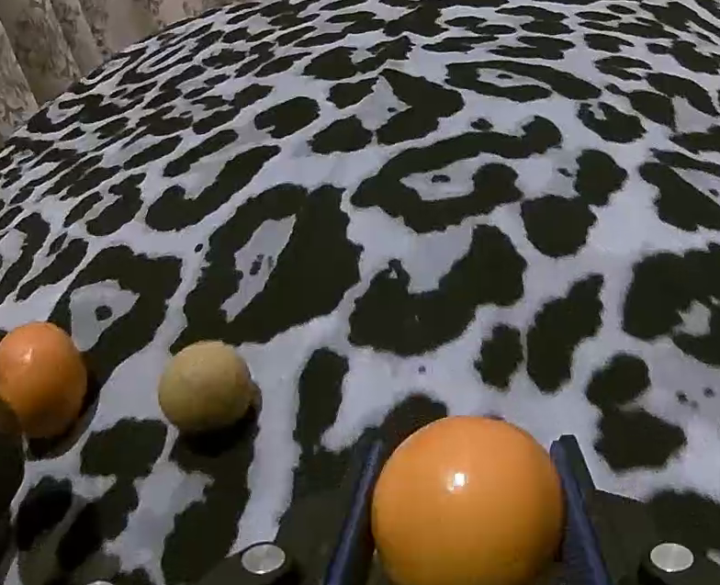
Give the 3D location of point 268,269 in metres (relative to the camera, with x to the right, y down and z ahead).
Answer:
(-0.032, -0.008, 0.198)

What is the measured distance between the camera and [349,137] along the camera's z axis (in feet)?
0.77

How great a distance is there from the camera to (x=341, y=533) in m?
0.09

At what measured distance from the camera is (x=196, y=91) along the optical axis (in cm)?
33.2

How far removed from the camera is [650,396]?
0.420 feet

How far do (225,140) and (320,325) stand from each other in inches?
5.25

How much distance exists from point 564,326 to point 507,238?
0.126ft

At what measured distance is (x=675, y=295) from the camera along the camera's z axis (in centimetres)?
14.4

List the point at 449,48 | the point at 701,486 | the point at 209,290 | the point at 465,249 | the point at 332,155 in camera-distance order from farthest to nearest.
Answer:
1. the point at 449,48
2. the point at 332,155
3. the point at 209,290
4. the point at 465,249
5. the point at 701,486

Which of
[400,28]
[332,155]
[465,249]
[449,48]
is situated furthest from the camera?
[400,28]

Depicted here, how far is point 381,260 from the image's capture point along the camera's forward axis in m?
0.18

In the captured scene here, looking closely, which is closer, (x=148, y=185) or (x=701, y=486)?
(x=701, y=486)

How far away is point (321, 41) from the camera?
325 millimetres

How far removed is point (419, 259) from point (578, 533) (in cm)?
11.1

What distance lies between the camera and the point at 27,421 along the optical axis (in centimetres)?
16.4

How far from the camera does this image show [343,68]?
0.29 metres

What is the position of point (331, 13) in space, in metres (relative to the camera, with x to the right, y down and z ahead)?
(-0.026, -0.191, 0.356)

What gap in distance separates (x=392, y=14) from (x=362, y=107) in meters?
0.12

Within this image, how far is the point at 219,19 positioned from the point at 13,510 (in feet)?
1.29

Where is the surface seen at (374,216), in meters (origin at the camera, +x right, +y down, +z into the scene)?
(0.005, -0.027, 0.197)

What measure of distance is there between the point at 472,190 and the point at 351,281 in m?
0.05

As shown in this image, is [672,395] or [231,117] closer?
[672,395]

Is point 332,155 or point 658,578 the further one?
point 332,155
